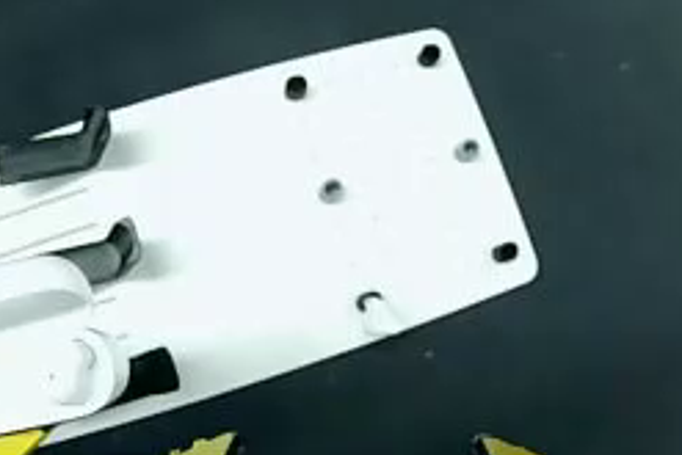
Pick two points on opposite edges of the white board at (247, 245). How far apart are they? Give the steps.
Real size ≈ 15.7 cm
Opposite edges: (196, 90), (289, 370)
Apparent size = √((289 − 196)² + (370 − 90)²) = 295 px
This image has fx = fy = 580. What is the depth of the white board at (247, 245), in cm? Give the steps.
Depth = focal length × real size / apparent size = 580 × 15.7 / 295 = 30.9 cm
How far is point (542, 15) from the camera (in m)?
0.36
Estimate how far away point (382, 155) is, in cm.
31.4
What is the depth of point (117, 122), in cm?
29.2
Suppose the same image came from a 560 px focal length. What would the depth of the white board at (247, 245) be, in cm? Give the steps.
Depth = focal length × real size / apparent size = 560 × 15.7 / 295 = 29.8 cm
